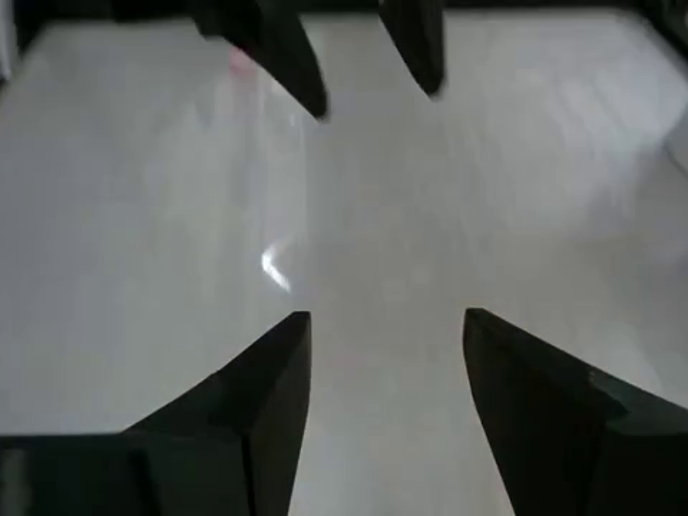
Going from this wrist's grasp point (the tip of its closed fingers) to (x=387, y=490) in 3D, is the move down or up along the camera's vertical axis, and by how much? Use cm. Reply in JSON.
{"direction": "down", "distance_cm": 10.3}

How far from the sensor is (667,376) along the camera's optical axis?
279mm

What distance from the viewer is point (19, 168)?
0.393 meters

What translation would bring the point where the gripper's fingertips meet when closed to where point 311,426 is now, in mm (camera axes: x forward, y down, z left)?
(154, 76, 31)

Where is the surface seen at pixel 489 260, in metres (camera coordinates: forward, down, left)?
(0.333, 0.001, -0.104)

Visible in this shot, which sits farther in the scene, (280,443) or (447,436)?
(447,436)

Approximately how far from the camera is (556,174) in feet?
1.273

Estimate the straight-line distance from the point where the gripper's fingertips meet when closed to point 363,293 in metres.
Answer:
0.208

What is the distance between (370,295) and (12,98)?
1.344ft

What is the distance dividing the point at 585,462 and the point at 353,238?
0.288m

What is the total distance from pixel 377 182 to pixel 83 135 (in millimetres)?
267

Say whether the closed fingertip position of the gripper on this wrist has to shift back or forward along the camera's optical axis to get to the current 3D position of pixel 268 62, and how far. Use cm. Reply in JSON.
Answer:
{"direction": "forward", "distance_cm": 6.3}

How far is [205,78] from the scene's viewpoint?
47.5cm

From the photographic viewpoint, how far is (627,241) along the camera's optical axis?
0.343m

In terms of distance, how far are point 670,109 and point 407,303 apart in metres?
0.348

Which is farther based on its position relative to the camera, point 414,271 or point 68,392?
point 414,271

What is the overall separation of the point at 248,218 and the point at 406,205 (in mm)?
122

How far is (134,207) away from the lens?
1.202 ft

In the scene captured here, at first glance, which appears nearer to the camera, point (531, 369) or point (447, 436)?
point (531, 369)

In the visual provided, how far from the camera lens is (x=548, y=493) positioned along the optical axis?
72mm

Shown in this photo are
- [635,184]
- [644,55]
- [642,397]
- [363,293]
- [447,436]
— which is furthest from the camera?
[644,55]

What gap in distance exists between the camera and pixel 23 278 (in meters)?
0.325

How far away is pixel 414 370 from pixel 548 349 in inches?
8.09

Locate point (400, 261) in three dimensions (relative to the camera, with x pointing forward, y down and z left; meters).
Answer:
(0.333, 0.002, -0.040)

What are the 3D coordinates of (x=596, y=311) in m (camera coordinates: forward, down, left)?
(0.307, 0.036, -0.168)

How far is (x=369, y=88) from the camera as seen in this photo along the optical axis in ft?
1.522

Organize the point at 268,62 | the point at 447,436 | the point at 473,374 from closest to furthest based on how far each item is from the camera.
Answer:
the point at 473,374 → the point at 268,62 → the point at 447,436
